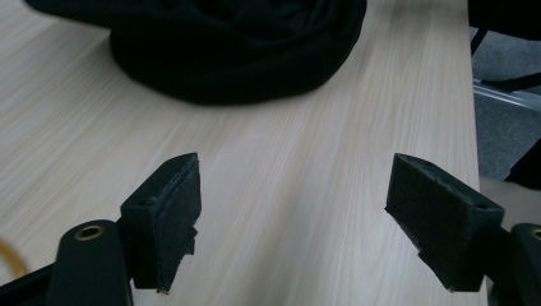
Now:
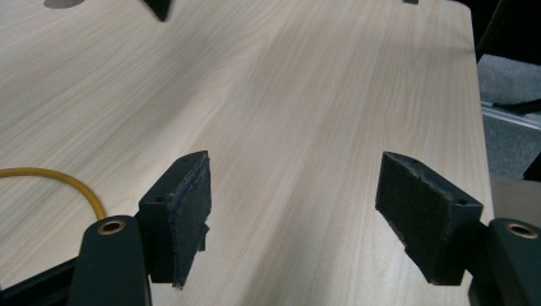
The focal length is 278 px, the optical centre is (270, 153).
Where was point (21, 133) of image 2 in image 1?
out of view
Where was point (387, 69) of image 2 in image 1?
[372, 73]
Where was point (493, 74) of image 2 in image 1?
[483, 49]
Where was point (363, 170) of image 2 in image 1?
[340, 208]
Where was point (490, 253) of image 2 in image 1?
on the gripper
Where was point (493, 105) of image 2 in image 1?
[481, 82]
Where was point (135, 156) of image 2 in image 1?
[74, 199]
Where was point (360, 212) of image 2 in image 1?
[336, 264]
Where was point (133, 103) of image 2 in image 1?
[73, 127]
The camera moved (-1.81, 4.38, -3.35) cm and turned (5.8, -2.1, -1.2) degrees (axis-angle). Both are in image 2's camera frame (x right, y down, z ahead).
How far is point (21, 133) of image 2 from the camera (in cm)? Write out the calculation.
Same point in image 1: out of view, so can't triangulate
Depth by eye ≈ 22.4 cm
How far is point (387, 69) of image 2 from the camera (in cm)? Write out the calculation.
Same point in image 1: (372, 73)
Lens distortion: small
With the camera's turn undone = (372, 73) rotated by (-5.8, 2.1, 1.2) degrees = (383, 104)
Disparity in y = 104 − 69 = 35 px
Pixels from centre = 104 − 153 = -49 px
Depth = (focal length × move down − pixels from centre × move ahead) / disparity = (278 × 4.38 − (-49) × (-3.35)) / 35 = (1217.64 − 164.15) / 35 = 1053.49 / 35 = 30.1 cm
